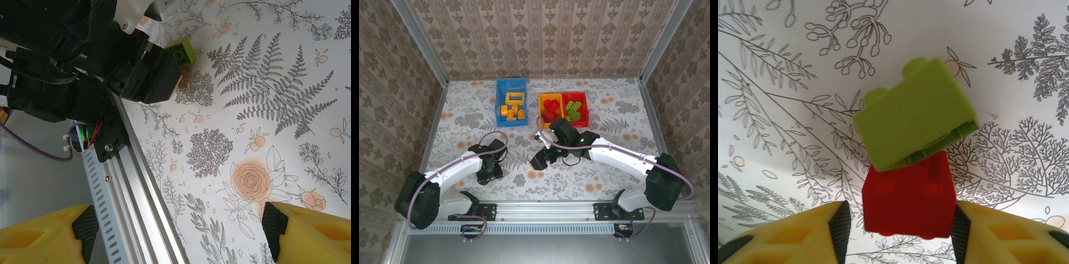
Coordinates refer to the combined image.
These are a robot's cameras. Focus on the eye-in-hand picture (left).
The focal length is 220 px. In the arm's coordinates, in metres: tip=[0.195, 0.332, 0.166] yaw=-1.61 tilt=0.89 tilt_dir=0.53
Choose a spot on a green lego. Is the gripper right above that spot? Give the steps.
Green lego: pixel (182, 50)
Spot straight below the gripper: (262, 199)
Gap right in the image: about -0.070 m
Gap up in the image: about 0.186 m
Image right, in the arm's axes = (cos(yaw), sin(yaw)) = (cos(-1.61), sin(-1.61)) = (-0.039, -0.999)
Image up, in the arm's axes = (-sin(yaw), cos(yaw)) = (0.999, -0.039)
Move = gap right * image right + gap up * image up = -0.070 * (-0.039, -0.999) + 0.186 * (0.999, -0.039) = (0.189, 0.063) m
Goal = tip + move = (0.195, 0.332) + (0.189, 0.063) = (0.384, 0.395) m
Length of the move = sqrt(0.189^2 + 0.063^2) = 0.199 m
Lined up (within 0.02 m)? 0.199 >= 0.02, so no
